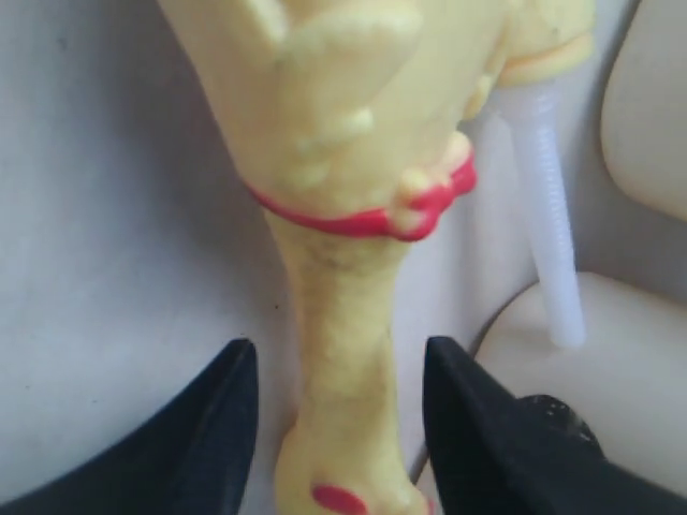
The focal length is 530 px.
nearer item, point (x=565, y=427) vs point (x=337, y=338): point (x=337, y=338)
nearer item, point (x=117, y=472) vs point (x=217, y=278): point (x=117, y=472)
nearer item, point (x=418, y=130) vs point (x=158, y=165): point (x=418, y=130)
point (x=302, y=293) camera distance (m): 0.12
